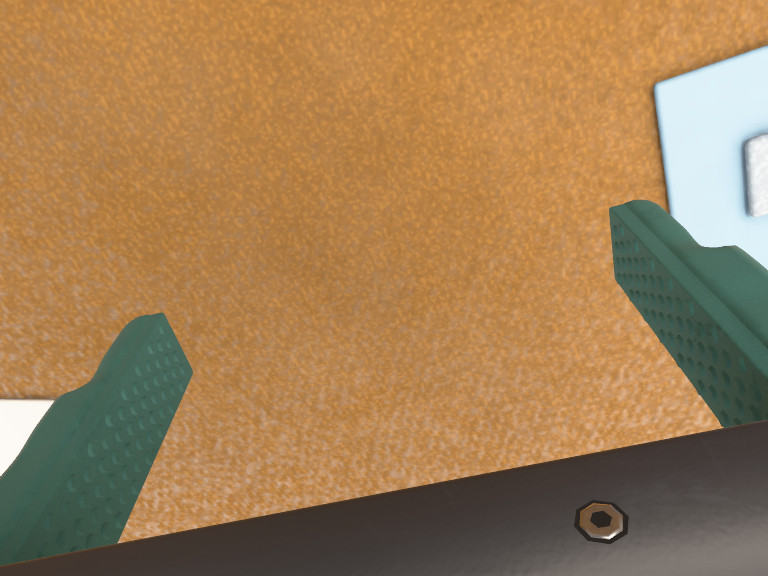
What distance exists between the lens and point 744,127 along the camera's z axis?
241 millimetres

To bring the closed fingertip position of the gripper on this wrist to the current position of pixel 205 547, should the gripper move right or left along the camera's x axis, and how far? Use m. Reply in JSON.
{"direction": "left", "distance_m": 0.020}

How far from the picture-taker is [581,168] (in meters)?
0.252

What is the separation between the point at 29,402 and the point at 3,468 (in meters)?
0.052

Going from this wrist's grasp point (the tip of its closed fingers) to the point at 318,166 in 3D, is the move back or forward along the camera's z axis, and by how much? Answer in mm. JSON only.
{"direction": "forward", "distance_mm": 99}

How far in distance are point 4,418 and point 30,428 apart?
0.013 m

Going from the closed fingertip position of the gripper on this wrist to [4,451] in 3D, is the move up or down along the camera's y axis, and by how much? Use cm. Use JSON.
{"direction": "down", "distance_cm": 8.4}

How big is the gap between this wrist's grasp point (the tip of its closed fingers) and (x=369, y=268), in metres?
0.122

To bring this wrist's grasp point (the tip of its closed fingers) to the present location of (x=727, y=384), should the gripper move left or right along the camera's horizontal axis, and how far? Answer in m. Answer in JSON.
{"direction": "right", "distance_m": 0.054}

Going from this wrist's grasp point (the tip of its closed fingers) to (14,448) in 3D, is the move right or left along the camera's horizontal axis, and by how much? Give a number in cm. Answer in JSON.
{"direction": "left", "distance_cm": 19.5}

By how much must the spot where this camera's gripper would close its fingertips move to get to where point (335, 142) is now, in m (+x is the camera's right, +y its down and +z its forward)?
(-0.020, -0.061, 0.094)

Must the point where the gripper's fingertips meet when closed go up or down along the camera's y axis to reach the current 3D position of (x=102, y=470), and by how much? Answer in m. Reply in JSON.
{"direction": "down", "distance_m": 0.033}

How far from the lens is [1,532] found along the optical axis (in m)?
0.095

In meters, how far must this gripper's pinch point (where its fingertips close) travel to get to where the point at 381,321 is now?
0.135

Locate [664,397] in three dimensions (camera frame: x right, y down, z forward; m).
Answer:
(0.142, 0.056, 0.309)

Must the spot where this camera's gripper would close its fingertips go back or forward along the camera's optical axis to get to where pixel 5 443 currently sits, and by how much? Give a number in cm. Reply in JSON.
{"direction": "forward", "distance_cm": 16.5}

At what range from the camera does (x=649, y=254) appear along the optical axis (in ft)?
0.395

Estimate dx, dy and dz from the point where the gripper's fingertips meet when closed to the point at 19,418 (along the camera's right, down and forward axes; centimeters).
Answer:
(-18.6, 6.5, 15.8)

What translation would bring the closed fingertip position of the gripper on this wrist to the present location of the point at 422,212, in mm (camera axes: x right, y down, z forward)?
(16, -34, 108)
